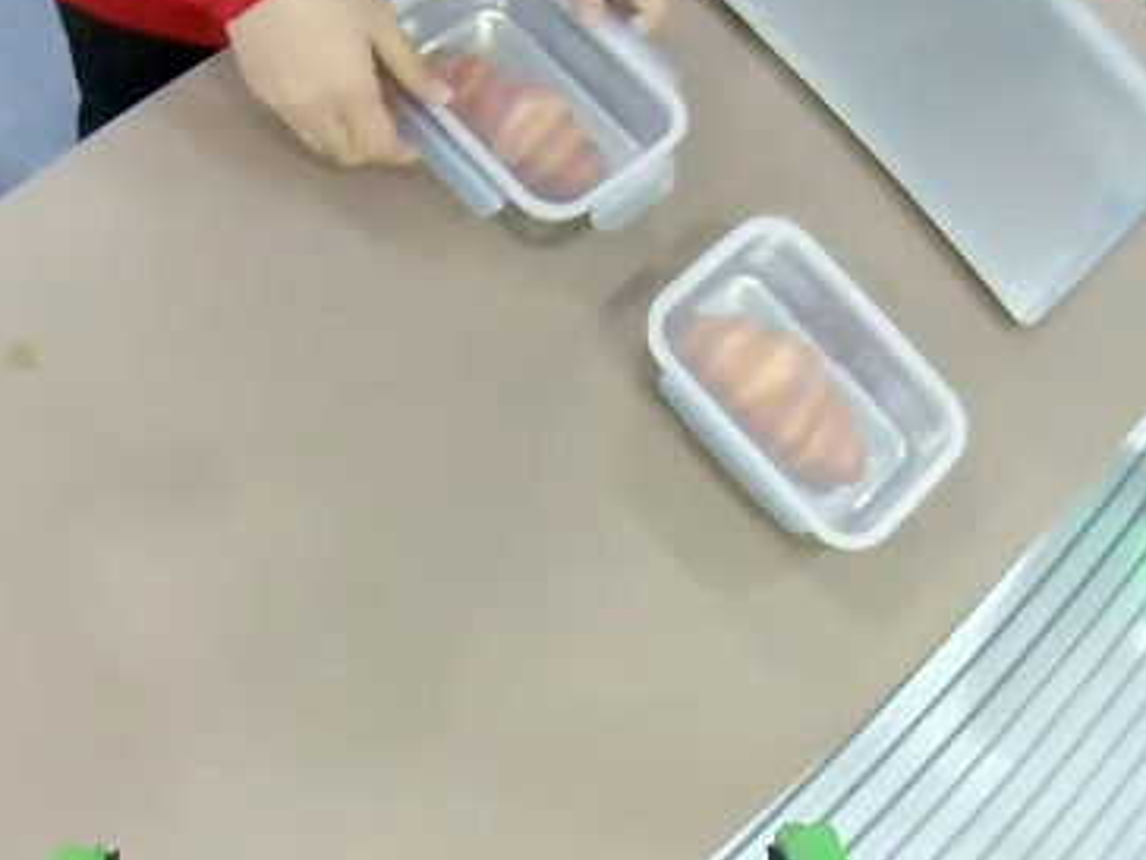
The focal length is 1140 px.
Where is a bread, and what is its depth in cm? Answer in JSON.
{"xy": [772, 382], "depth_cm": 65.5}
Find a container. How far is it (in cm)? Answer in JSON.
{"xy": [766, 278], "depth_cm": 69.5}
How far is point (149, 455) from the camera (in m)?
0.65
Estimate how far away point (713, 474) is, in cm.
68.5
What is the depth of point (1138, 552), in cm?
86.1
